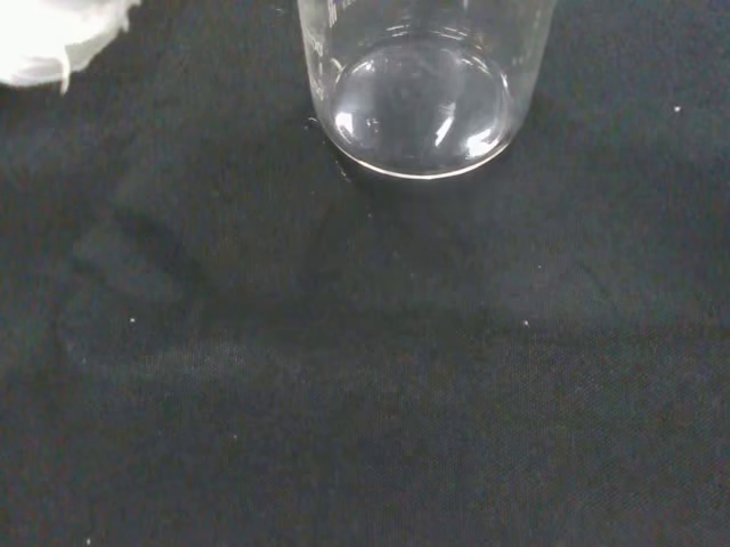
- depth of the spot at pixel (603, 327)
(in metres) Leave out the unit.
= 0.180
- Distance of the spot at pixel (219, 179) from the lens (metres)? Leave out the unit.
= 0.203
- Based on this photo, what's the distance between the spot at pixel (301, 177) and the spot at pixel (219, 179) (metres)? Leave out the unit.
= 0.024
